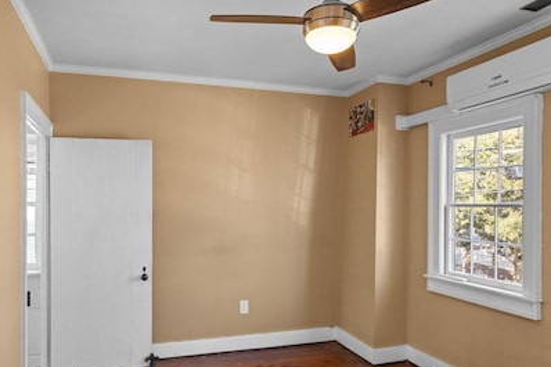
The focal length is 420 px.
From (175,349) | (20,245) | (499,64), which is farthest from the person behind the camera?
(175,349)

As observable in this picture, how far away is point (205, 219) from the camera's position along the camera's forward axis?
12.8 ft

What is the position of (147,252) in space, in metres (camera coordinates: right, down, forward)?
(-1.10, 0.59, 3.53)

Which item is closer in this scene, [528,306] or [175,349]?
[528,306]

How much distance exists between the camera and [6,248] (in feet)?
7.04

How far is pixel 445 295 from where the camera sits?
3.47m

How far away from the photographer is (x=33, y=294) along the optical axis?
3.53 meters

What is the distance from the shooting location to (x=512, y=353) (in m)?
2.87

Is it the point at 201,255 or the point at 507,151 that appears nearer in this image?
the point at 507,151

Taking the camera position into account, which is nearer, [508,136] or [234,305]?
[508,136]

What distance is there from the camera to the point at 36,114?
285 cm

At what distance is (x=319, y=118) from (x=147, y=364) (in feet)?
9.23

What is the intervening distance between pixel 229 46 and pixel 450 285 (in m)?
2.51

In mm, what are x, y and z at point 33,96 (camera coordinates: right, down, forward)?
(-1659, -593, 2865)

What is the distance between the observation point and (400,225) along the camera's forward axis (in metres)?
3.91

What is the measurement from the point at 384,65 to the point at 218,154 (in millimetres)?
1617

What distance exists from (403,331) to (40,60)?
3765 millimetres

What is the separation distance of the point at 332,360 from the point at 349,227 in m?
1.27

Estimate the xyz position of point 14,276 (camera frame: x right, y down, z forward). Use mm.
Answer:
(-1494, 530, 2304)

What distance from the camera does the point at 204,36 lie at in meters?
2.98

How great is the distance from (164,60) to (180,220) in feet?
4.52

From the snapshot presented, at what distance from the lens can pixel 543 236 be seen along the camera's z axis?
273 centimetres

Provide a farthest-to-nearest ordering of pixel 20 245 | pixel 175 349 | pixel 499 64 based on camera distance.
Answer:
1. pixel 175 349
2. pixel 499 64
3. pixel 20 245
